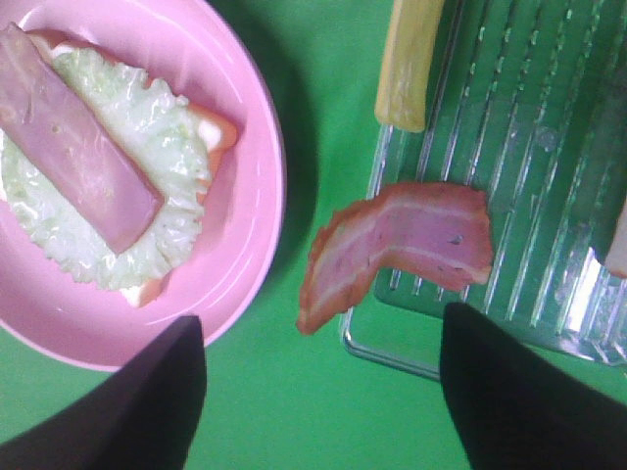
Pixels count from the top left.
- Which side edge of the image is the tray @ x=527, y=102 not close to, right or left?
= left
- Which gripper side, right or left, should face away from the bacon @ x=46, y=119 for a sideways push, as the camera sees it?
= right
